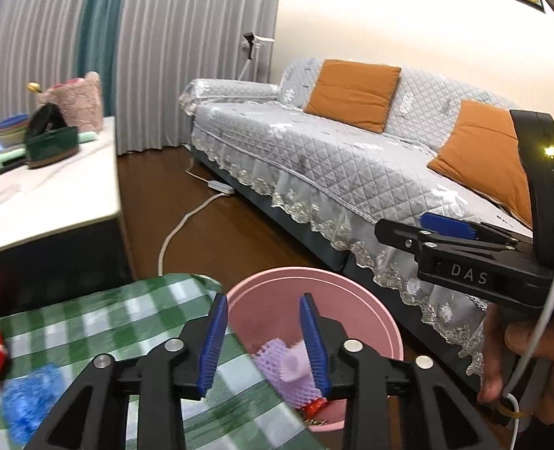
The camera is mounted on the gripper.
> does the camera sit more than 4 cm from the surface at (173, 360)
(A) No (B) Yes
(B)
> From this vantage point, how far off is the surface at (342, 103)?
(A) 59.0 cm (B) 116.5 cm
(B)
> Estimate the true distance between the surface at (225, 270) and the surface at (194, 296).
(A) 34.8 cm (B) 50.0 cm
(B)
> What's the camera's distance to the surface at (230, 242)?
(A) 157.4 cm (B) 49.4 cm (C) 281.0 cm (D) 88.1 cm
(D)
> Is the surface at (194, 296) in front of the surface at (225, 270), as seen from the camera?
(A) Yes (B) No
(A)
